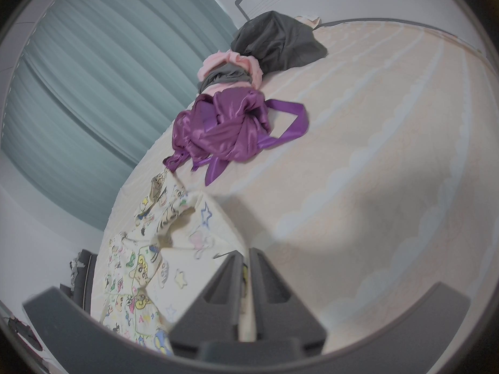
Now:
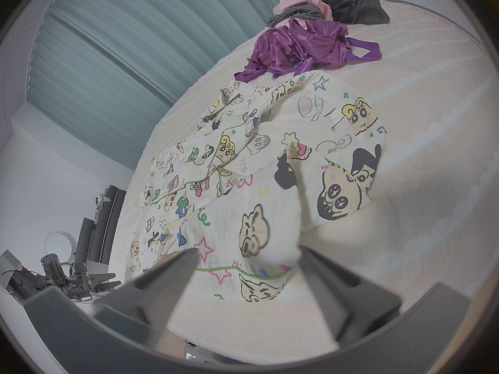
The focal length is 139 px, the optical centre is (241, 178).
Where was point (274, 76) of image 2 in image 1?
[193, 169]
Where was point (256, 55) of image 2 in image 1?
[175, 142]
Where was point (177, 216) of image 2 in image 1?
[126, 322]
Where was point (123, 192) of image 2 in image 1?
[95, 258]
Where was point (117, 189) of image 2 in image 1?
[89, 253]
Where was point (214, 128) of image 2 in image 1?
[142, 234]
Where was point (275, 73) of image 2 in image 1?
[193, 164]
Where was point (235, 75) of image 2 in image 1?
[165, 161]
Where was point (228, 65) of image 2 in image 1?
hidden
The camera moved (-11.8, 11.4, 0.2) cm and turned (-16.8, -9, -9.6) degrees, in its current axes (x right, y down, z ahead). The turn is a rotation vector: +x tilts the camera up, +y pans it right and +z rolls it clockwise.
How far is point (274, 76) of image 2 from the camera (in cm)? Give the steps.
In image 1: (193, 169)
Lens distortion: too large to triangulate
Estimated depth: about 25.6 cm
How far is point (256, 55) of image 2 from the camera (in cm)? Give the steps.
In image 1: (175, 142)
Lens distortion: too large to triangulate
Estimated depth: about 26.4 cm
